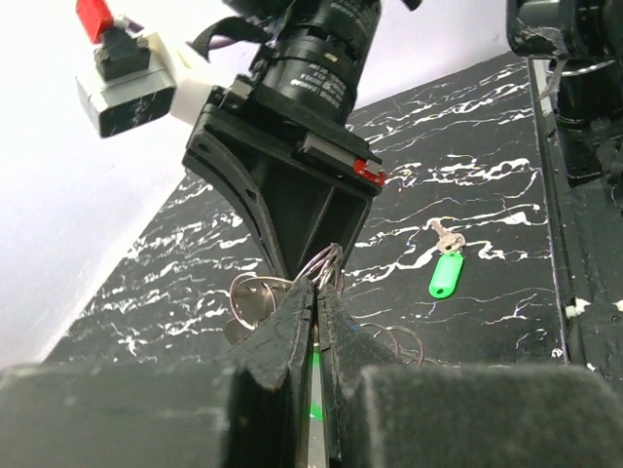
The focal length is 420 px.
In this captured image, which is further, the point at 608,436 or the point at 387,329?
the point at 387,329

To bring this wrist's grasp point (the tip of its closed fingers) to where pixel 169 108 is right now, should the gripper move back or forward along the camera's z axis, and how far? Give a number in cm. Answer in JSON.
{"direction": "forward", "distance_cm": 7.2}

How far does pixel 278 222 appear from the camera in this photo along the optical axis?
22.3cm

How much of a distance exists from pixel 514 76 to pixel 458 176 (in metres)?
0.201

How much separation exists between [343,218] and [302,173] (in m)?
0.035

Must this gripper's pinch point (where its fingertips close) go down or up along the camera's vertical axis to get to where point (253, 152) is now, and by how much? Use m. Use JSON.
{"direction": "up", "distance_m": 0.060}

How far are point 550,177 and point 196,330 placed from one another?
1.338ft

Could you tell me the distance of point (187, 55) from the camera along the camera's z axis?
0.686 ft

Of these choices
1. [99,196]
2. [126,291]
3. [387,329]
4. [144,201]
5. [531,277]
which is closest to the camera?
[531,277]

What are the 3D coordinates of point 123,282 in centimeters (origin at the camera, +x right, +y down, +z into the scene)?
(-31.2, 8.0, 70.3)

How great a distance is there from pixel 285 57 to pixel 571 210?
269 millimetres

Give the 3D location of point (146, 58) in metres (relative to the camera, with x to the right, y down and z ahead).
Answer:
(-0.080, -0.085, 0.205)

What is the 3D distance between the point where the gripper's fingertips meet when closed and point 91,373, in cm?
11.8

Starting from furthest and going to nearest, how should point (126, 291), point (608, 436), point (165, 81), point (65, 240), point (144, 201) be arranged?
1. point (144, 201)
2. point (65, 240)
3. point (126, 291)
4. point (165, 81)
5. point (608, 436)

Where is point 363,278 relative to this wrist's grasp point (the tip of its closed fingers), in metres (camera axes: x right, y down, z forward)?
(0.049, 0.024, 0.261)

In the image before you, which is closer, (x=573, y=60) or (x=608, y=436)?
(x=608, y=436)

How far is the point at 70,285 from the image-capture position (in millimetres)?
714

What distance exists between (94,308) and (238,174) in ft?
1.945

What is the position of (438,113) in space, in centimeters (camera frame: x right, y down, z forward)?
(17.4, -16.4, 57.2)

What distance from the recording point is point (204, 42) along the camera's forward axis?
219 mm

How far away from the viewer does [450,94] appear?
0.595 meters

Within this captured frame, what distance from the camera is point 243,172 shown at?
20.9cm

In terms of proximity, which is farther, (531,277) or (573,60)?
(573,60)

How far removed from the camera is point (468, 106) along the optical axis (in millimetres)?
542

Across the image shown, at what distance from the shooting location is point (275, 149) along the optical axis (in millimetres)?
214

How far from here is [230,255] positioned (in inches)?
22.92

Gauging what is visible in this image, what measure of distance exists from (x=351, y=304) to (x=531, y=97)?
32.7 centimetres
